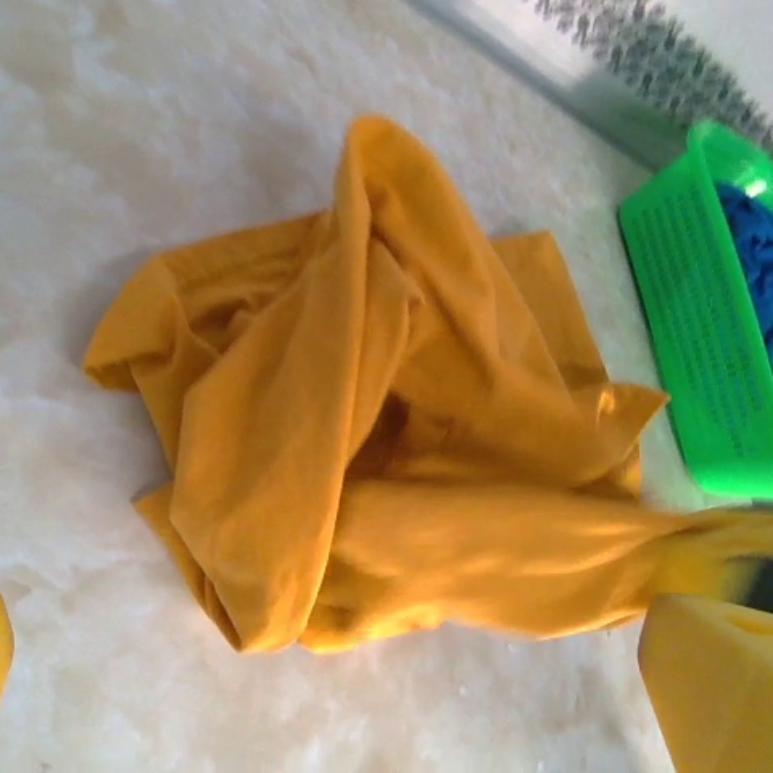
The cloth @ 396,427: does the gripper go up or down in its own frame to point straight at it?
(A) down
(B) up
(A) down

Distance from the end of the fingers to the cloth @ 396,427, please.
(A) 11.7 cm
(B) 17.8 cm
(B) 17.8 cm

